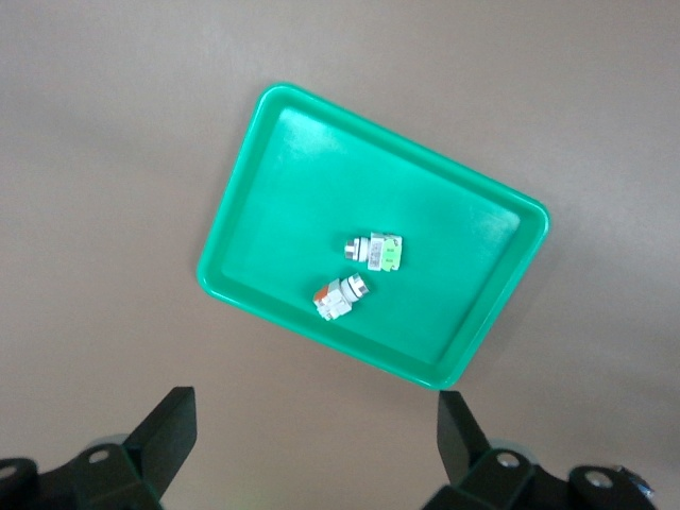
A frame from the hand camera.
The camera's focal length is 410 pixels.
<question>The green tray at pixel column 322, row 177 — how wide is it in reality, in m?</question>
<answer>That'd be about 0.335 m.</answer>
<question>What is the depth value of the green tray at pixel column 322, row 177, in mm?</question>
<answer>The camera is 461 mm from the green tray at pixel column 322, row 177.</answer>
